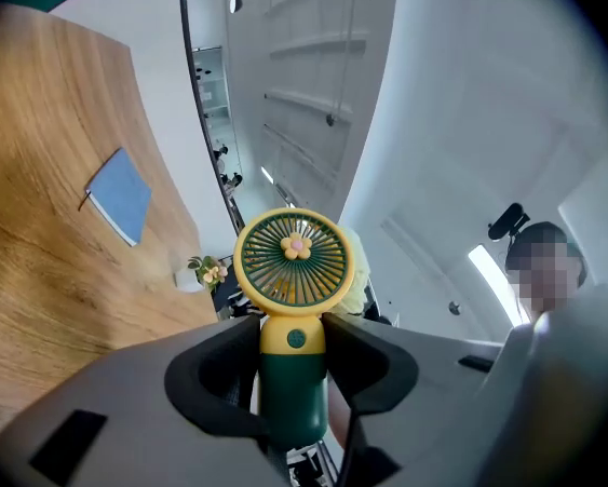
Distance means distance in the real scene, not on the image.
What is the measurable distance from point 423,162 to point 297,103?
3161mm

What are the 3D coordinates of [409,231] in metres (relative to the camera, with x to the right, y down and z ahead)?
(1.942, -0.204, 2.762)

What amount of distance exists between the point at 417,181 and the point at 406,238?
101.0 centimetres

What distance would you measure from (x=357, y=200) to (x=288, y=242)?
208.9 centimetres

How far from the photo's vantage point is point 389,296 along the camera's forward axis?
145.06 inches

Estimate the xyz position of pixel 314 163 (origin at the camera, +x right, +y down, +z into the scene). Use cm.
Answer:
(29.5, -200.4, 385.8)

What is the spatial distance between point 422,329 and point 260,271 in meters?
4.441

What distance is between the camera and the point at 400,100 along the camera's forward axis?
1.089m

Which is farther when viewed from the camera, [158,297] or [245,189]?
[245,189]

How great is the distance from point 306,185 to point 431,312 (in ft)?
14.290

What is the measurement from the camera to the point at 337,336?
3.08 inches

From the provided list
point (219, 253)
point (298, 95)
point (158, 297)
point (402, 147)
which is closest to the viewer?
point (158, 297)

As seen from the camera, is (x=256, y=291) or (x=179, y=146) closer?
(x=256, y=291)

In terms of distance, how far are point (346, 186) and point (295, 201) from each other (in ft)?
12.394

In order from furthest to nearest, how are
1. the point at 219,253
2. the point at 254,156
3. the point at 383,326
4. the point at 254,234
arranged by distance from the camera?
the point at 254,156, the point at 219,253, the point at 254,234, the point at 383,326

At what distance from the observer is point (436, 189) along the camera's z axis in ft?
6.757

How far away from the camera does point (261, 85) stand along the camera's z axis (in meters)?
3.583

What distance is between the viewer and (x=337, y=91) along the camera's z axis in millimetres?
2318

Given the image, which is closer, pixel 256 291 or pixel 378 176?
pixel 256 291

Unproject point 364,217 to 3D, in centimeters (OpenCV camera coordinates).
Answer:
(97.2, -41.0, 255.2)

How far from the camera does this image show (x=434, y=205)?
2.190m

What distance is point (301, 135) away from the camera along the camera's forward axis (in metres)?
3.747

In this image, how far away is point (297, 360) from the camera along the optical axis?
7.7 centimetres
